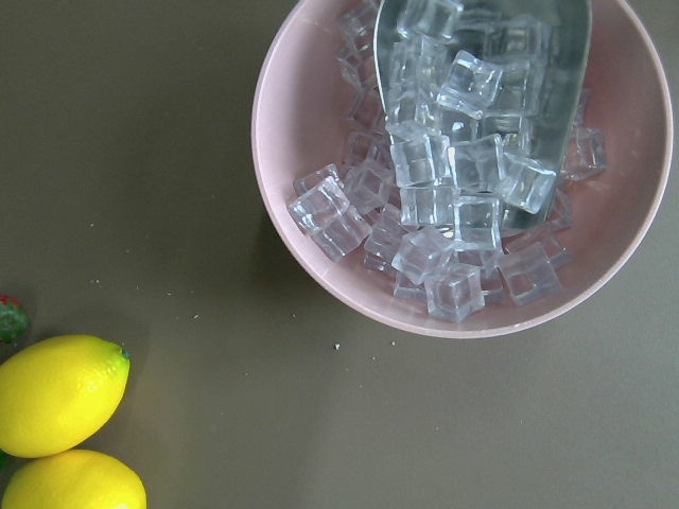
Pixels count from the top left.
Query: Please report the distance between the lens and the spot at pixel (x=490, y=451).
Result: Roughly 32.1 cm.
Query: How much distance lies between the spot at pixel (x=490, y=451) and the spot at pixel (x=135, y=203), point to point?
Result: It's about 29.3 cm.
Query: How far off is the spot at pixel (x=37, y=316) from the spot at pixel (x=163, y=19)?
Result: approx 22.7 cm
Query: The spot at pixel (x=163, y=19) is how far from the camera?
Result: Estimated at 34.7 cm.
Query: Depth estimate for the spot at pixel (x=135, y=203), please.
Result: About 34.3 cm.
Query: Camera distance of the spot at pixel (x=576, y=432)?
Result: Around 31.9 cm.
